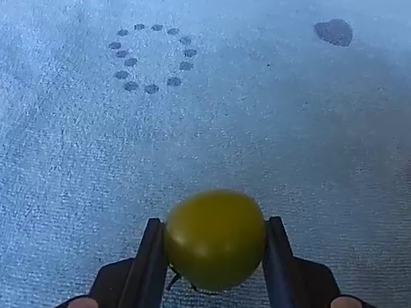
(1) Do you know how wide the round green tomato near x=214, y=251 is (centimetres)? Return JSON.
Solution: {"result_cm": 2.8}
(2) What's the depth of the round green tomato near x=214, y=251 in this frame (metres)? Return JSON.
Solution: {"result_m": 0.105}
